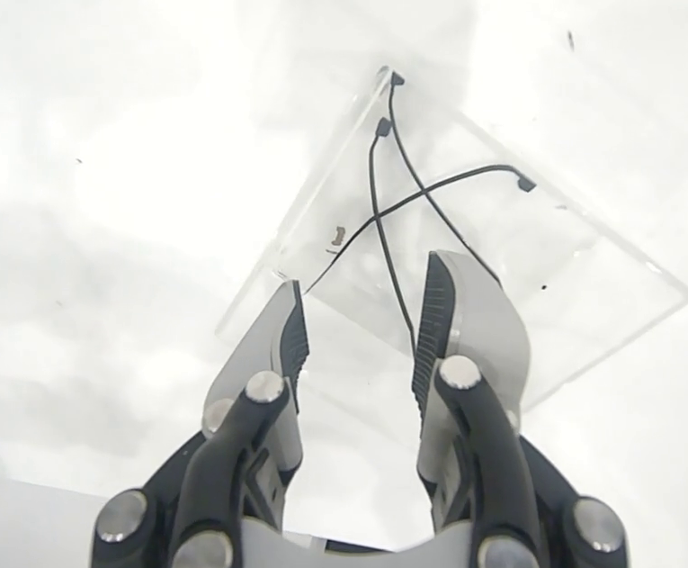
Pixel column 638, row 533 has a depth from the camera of 204 mm.
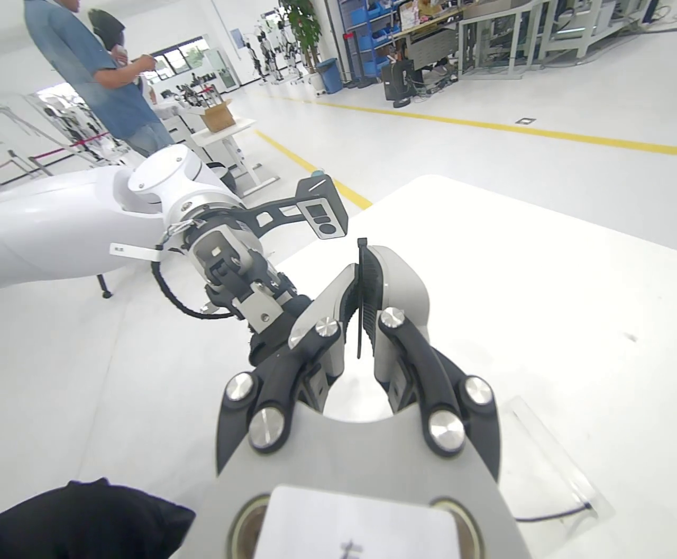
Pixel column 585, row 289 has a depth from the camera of 345 mm.
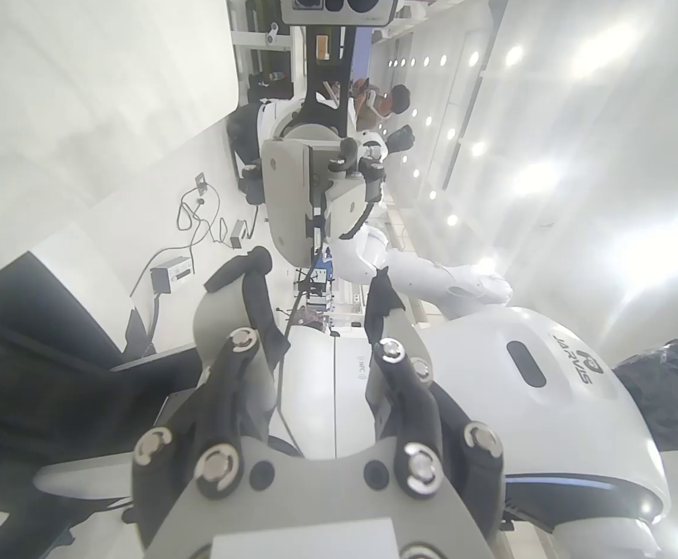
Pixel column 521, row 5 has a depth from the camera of 4403 mm.
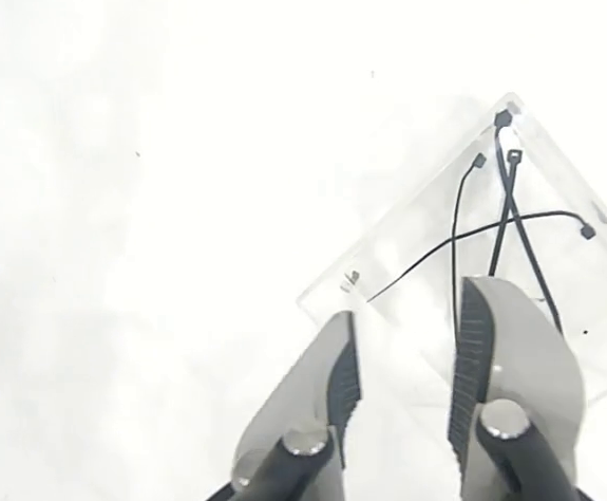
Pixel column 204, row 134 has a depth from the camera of 203 mm.
